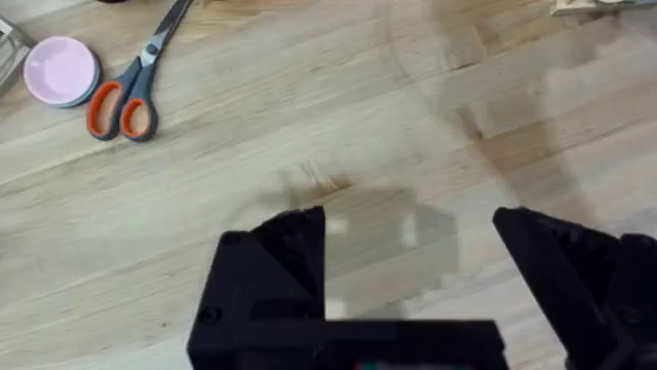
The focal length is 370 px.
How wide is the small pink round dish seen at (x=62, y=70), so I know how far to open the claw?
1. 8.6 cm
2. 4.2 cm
1. 8.6 cm
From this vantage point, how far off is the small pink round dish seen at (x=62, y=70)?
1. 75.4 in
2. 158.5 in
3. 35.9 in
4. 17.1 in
4. 17.1 in
